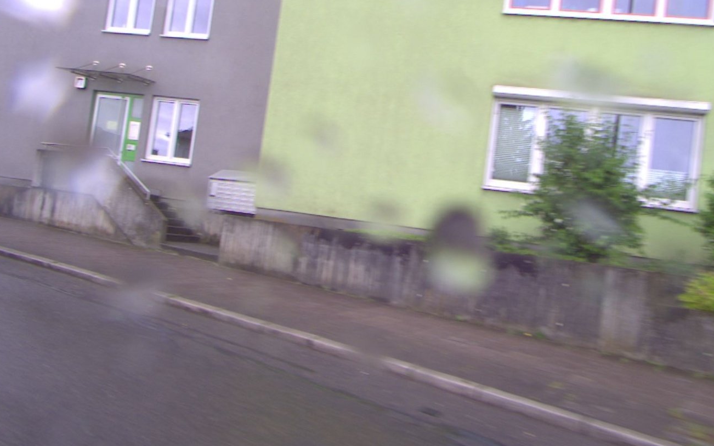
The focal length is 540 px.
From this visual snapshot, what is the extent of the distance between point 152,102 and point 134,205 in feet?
11.5

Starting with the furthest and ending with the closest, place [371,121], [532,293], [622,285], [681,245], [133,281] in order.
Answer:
[371,121]
[681,245]
[133,281]
[532,293]
[622,285]

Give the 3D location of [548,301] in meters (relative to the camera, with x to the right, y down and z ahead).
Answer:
(2.68, 1.06, 7.36)

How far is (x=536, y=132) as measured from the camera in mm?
9727

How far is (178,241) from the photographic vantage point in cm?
1329

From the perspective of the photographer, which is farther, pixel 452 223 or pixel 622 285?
pixel 452 223

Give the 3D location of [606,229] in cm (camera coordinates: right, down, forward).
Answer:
(358, 9, 749)

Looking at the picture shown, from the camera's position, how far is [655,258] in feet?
28.5

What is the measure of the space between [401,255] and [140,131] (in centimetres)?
919

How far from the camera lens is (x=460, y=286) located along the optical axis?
26.7 feet

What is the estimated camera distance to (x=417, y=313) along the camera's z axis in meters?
8.27

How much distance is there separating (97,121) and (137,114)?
1.22m

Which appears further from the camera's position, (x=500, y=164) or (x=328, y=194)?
(x=328, y=194)

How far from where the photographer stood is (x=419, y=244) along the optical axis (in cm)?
864

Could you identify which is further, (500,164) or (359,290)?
(500,164)

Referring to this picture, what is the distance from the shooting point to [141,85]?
1488 centimetres

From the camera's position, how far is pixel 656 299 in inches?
266

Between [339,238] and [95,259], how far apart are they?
4.18 meters

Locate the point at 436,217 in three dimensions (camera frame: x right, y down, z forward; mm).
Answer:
(1494, -94, 10032)

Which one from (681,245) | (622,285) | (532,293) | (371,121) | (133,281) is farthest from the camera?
(371,121)

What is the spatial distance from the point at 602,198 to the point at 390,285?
3528 millimetres

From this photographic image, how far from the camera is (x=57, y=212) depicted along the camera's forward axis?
45.7 feet

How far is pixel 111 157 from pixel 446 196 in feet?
32.0
